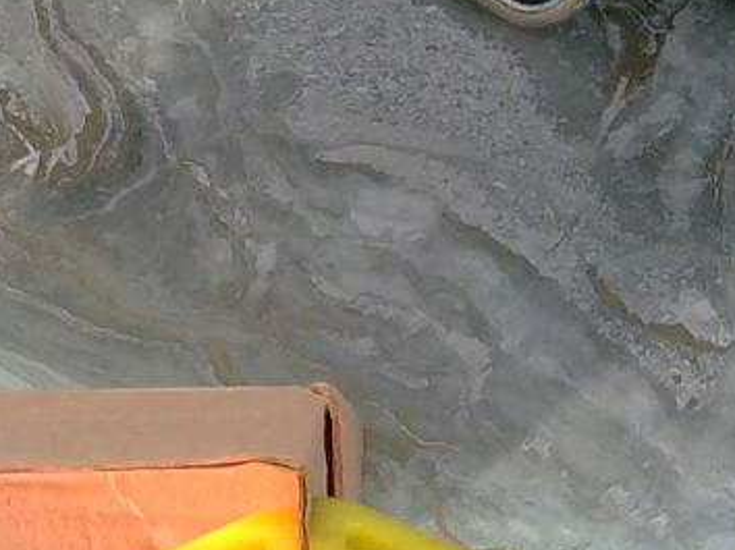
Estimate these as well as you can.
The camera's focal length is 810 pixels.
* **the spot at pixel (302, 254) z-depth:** 23cm.
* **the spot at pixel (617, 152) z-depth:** 23cm.
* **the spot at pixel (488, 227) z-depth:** 23cm.
